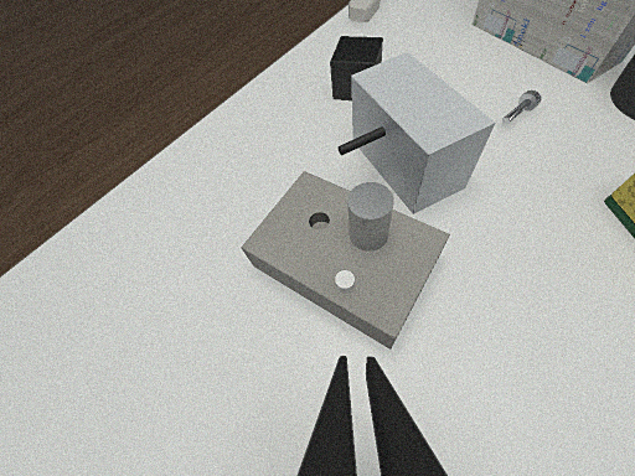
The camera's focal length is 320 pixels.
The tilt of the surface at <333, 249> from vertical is 90 deg.
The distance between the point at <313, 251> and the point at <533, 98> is 21.3 centimeters.
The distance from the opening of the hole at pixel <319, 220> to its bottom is 1.1 centimeters.
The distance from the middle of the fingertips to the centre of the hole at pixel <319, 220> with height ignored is 9.1 centimeters.
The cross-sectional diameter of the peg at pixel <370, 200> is 2.2 centimeters.
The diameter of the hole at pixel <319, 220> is 1.3 centimeters.
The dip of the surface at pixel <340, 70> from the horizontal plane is 90 deg.
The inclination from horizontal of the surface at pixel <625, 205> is 86 deg.
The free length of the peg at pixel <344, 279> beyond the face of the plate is 0.8 centimeters.
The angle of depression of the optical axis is 60 deg.
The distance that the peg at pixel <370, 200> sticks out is 3.3 centimeters.
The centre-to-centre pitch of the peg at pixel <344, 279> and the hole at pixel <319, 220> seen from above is 4.4 centimeters.
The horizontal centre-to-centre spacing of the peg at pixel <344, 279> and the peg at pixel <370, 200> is 3.4 centimeters.
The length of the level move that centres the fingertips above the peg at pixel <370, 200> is 7.9 centimeters.
